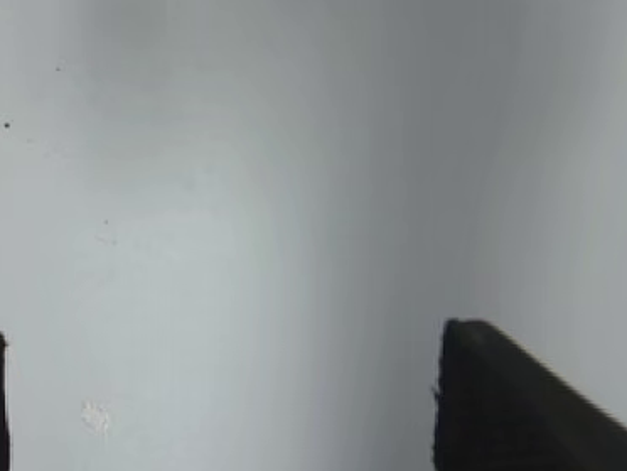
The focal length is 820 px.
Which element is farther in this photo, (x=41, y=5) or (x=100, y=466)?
(x=100, y=466)

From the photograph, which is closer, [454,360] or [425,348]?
[454,360]

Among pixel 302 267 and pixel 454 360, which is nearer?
pixel 454 360

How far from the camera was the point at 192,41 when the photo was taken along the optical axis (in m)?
0.191

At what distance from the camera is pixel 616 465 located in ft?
0.279

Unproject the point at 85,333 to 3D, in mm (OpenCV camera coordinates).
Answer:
(-59, 26, 211)

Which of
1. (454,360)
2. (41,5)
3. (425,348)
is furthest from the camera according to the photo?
(425,348)

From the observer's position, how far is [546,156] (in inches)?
8.01

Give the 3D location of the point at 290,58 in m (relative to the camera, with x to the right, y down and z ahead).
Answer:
(-0.005, -0.042, 0.193)

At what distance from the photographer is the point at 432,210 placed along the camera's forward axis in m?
0.206

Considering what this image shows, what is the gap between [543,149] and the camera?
0.665ft

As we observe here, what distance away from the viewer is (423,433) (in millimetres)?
224

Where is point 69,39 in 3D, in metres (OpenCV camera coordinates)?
(-0.057, -0.046, 0.189)

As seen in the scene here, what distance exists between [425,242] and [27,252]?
0.100 m

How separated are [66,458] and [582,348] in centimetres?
13.8

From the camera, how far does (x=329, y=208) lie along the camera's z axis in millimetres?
205

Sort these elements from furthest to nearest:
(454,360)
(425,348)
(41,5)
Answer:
(425,348), (41,5), (454,360)

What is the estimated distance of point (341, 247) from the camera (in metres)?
0.208

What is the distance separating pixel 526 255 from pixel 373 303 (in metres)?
0.039

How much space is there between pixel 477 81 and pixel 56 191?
0.105m

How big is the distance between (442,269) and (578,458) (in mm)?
126

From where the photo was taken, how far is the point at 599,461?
3.37 inches

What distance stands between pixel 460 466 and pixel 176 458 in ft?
0.416
